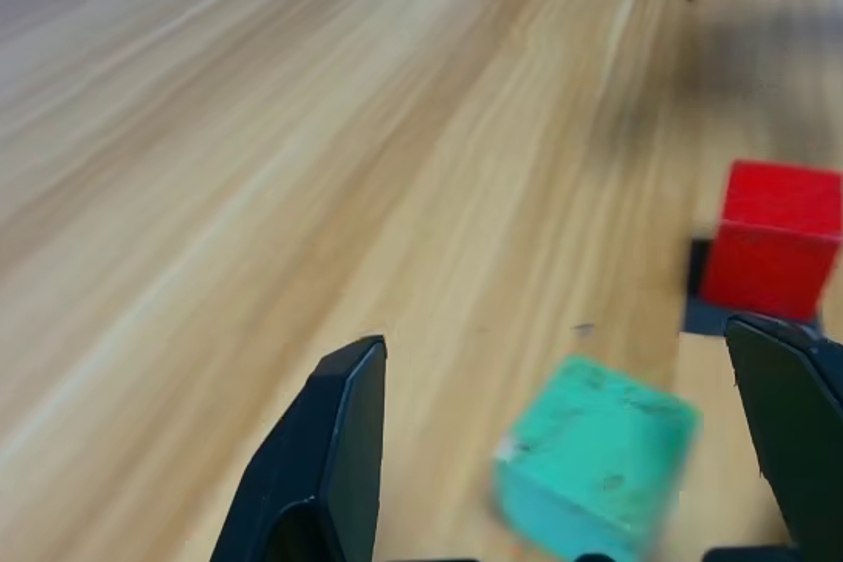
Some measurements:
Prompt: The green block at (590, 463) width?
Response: roughly 41 millimeters

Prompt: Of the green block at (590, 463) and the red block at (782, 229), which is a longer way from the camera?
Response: the red block

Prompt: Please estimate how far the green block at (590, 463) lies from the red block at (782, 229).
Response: roughly 112 millimeters

